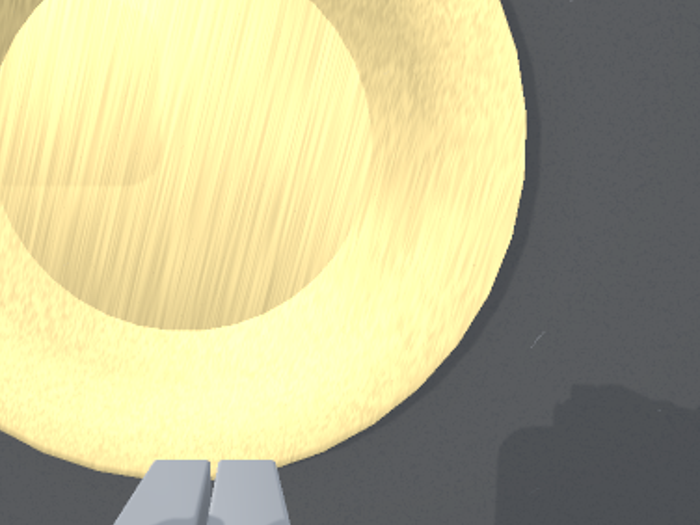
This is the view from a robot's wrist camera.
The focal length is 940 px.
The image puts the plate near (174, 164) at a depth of 0.36 meters.
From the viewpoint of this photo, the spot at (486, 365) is 0.39 meters away.
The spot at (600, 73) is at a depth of 0.36 meters.
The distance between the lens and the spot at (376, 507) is 0.40 meters.
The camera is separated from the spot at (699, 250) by 0.38 meters.
